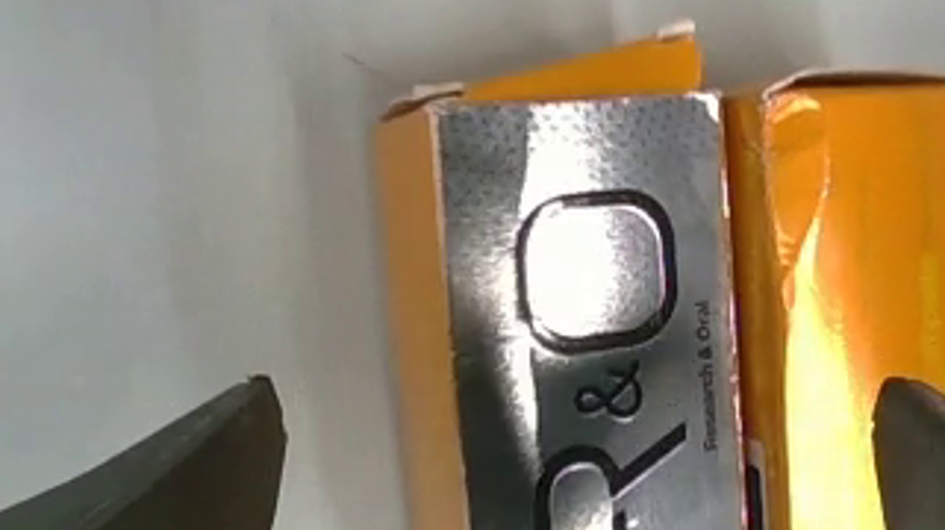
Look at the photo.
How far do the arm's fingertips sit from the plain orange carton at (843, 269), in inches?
About 2.2 inches.
